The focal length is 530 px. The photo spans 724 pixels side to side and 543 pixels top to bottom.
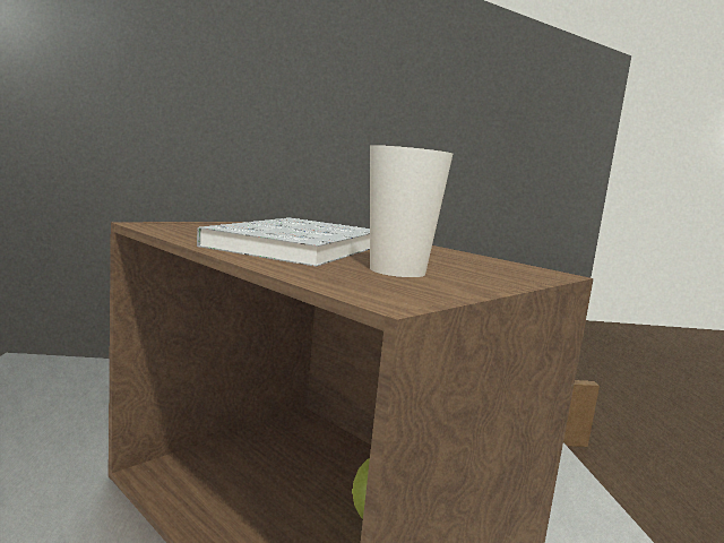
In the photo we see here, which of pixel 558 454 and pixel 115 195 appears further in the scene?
pixel 115 195

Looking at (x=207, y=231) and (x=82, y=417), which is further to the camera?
(x=82, y=417)

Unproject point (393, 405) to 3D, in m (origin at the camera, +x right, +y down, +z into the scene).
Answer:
(0.018, 0.079, 0.311)

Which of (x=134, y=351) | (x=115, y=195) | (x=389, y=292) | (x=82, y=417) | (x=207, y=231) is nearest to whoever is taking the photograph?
(x=389, y=292)

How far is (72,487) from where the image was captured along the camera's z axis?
594 mm

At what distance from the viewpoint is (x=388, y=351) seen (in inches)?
11.95

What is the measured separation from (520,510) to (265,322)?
1.304 ft

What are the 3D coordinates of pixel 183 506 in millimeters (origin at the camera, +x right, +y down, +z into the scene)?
(-190, 251, 567)

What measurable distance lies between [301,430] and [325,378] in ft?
0.268

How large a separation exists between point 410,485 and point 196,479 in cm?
36.8

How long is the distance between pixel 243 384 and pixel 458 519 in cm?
39.9

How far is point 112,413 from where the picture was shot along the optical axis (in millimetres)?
597

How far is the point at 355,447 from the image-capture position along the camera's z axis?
28.42 inches

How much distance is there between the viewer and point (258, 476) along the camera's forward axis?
2.075 feet

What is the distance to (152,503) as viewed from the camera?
1.854 ft

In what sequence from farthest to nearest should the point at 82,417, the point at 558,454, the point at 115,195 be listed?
the point at 115,195, the point at 82,417, the point at 558,454

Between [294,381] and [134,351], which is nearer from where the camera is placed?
[134,351]

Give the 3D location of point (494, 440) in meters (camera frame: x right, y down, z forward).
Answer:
(0.106, 0.135, 0.422)

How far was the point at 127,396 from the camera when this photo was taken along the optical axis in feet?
1.988

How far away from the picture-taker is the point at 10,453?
646 millimetres

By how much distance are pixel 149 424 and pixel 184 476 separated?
7.5 cm

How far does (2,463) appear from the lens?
624 millimetres

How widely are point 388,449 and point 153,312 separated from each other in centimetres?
39.2
